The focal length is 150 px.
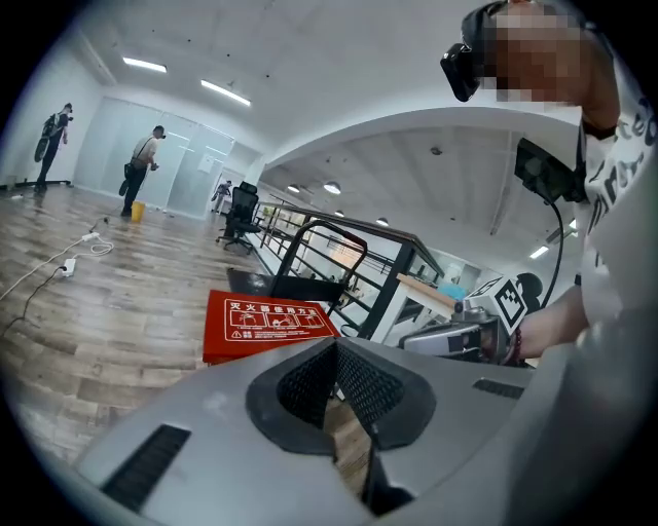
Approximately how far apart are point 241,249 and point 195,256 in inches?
42.55

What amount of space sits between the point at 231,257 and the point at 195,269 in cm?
76.9

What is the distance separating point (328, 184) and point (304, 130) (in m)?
1.76

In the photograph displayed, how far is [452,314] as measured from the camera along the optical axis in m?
0.22

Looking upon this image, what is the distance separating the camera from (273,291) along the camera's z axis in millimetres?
689

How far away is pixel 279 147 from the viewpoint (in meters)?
3.64

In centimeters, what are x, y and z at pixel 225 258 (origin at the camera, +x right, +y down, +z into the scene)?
(-148.4, -6.6, 191.5)

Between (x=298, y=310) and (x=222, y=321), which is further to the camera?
(x=298, y=310)

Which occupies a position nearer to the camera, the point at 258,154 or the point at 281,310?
the point at 281,310

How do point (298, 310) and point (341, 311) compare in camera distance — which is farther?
point (341, 311)

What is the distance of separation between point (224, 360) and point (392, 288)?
100.3 cm

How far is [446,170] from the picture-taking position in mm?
2900

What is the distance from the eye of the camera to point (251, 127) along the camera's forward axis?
3.28 metres

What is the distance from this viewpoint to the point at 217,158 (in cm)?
311.0

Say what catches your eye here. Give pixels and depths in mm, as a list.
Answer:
- red box (266,321): 357 mm

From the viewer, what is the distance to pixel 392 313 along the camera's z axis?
25.20 inches

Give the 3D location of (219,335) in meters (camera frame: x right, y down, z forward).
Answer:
(-0.222, 0.142, 0.250)

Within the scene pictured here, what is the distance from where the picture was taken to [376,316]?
1.04 metres
